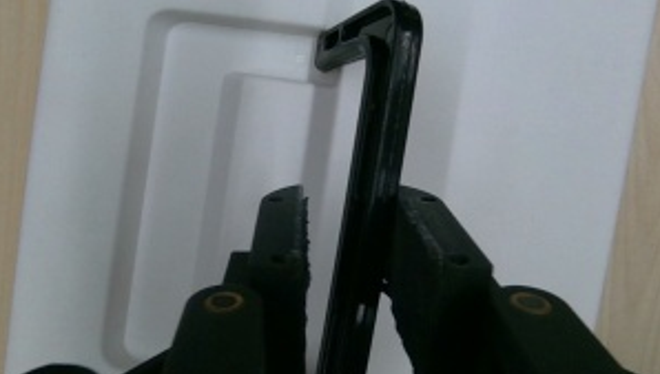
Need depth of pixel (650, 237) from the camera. About 273 mm.
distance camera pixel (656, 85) About 271 mm.
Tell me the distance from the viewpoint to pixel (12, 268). About 298 mm.
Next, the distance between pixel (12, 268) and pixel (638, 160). About 382 mm.
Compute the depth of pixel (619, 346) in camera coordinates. About 275 mm.
